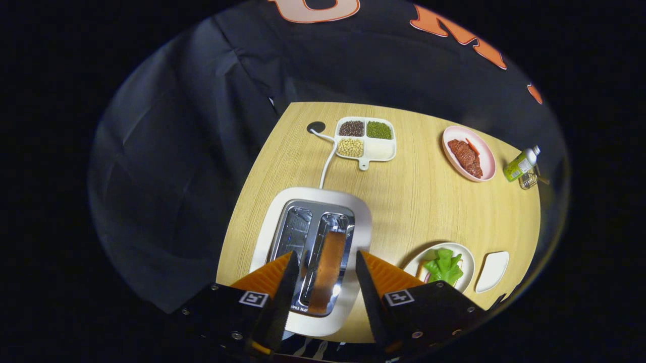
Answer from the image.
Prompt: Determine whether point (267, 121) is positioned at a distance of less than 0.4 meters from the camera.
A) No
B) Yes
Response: A

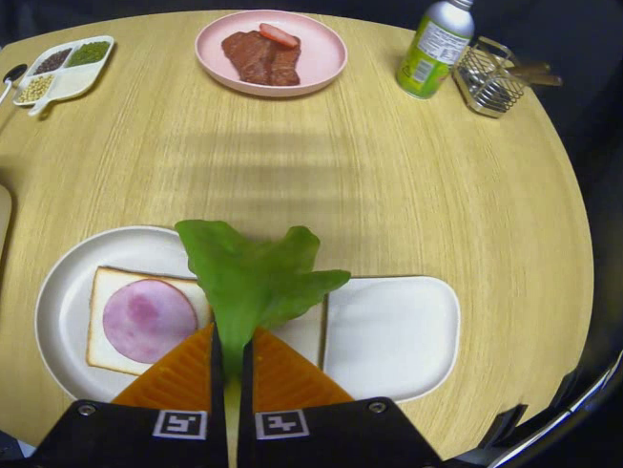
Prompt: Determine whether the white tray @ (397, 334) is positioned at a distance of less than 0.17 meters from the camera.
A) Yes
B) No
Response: B

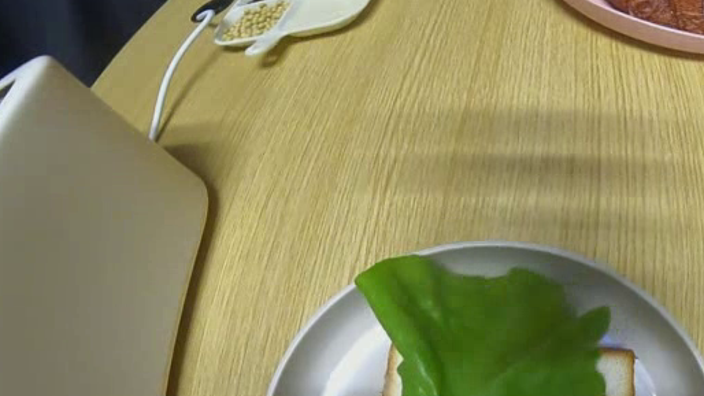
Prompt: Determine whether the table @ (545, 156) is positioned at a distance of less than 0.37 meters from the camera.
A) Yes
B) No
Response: A

